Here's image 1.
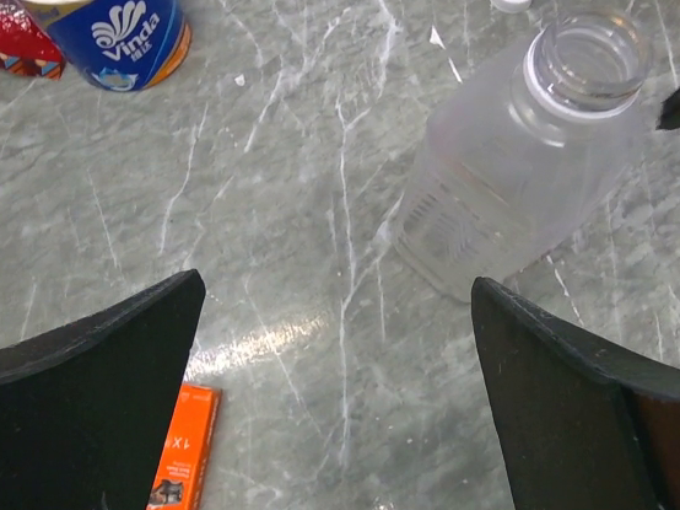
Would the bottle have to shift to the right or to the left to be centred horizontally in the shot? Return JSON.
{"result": "left"}
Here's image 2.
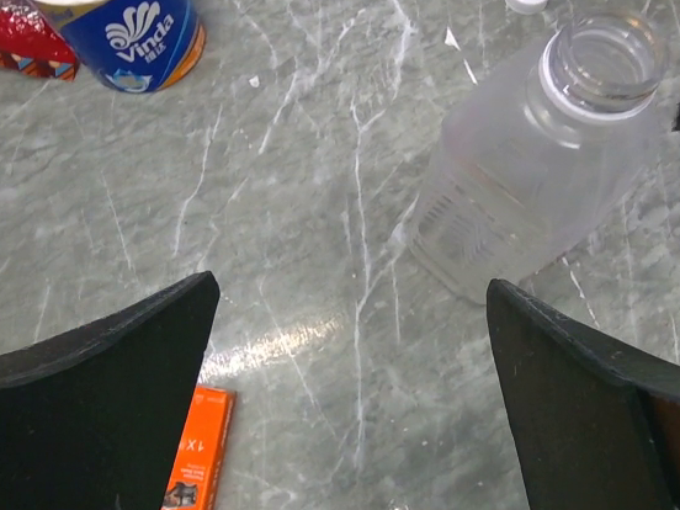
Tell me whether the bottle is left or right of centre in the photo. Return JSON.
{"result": "right"}
